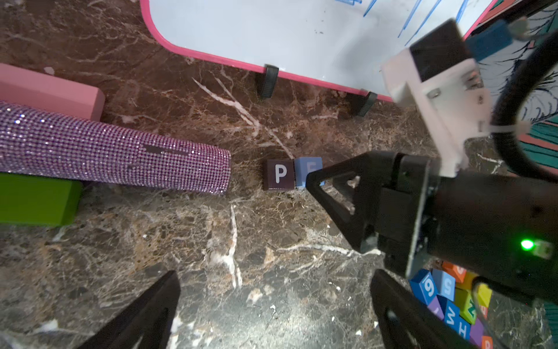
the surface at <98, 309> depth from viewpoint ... 14.1 centimetres
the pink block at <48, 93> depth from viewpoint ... 13.7 centimetres
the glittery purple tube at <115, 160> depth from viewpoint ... 12.8 centimetres
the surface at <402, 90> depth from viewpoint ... 13.6 centimetres
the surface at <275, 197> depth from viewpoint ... 20.8 centimetres
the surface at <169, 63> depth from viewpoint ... 18.6 centimetres
